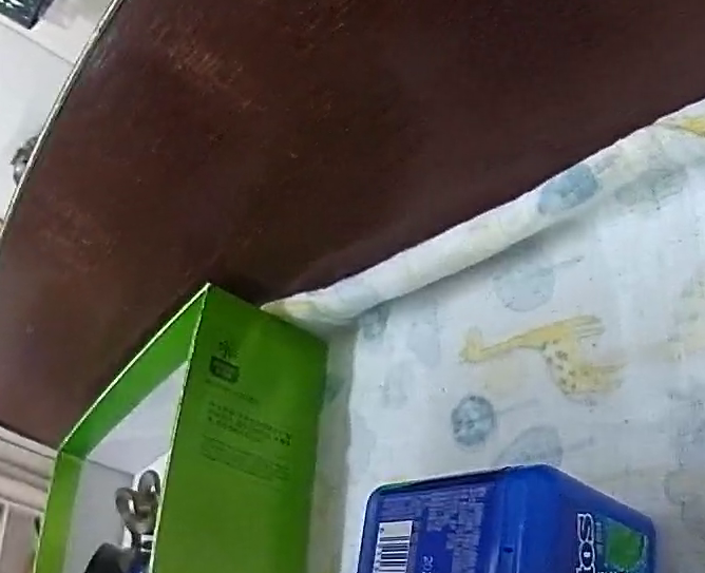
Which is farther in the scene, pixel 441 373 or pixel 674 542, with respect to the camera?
pixel 441 373

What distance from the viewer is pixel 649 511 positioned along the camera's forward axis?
0.145m

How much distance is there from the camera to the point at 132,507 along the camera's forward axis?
14.48 inches

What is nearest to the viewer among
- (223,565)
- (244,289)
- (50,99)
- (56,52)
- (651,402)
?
(651,402)

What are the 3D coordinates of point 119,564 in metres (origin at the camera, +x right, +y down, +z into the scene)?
(-0.151, 0.157, 0.356)

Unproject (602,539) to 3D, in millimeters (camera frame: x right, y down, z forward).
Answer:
(51, 52, 119)

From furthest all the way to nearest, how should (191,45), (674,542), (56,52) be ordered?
(56,52) → (191,45) → (674,542)

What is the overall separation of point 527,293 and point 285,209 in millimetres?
98

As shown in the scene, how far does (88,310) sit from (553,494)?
291mm

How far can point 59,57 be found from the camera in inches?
32.37

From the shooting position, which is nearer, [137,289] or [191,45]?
[191,45]

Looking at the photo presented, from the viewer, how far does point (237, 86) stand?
0.682 ft

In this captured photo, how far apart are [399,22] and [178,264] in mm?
158

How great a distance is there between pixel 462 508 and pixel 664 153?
125 mm

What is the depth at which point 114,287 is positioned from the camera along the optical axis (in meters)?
0.316

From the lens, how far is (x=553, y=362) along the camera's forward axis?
19.7 cm

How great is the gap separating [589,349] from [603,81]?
8.3 cm

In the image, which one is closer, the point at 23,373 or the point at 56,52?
the point at 23,373

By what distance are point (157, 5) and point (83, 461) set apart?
388 mm

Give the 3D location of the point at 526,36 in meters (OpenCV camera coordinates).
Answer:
(0.045, -0.073, 0.173)

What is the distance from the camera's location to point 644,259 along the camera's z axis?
0.615 ft

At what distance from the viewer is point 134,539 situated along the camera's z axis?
1.103 feet

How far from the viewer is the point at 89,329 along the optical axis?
35.3 centimetres
